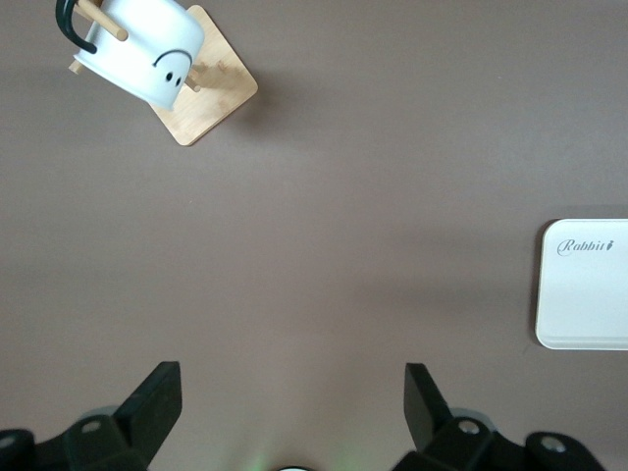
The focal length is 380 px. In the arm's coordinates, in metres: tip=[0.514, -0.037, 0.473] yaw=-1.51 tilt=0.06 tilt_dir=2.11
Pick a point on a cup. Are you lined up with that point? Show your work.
Cup: pixel (149, 64)
Spot straight below the gripper: (327, 242)
Gap right in the picture ≈ -0.140 m
Gap up in the picture ≈ 0.196 m
Picture right, in the arm's axes = (cos(yaw), sin(yaw)) = (cos(-1.51), sin(-1.51)) = (0.061, -0.998)
Picture up, in the arm's axes = (-sin(yaw), cos(yaw)) = (0.998, 0.061)
Move = gap right * picture right + gap up * picture up = -0.140 * (0.061, -0.998) + 0.196 * (0.998, 0.061) = (0.187, 0.152) m
Goal = tip + move = (0.514, -0.037) + (0.187, 0.152) = (0.701, 0.115) m
Distance to move = sqrt(0.187^2 + 0.152^2) = 0.241 m
Lined up (within 0.02 m)? 0.241 >= 0.02, so no
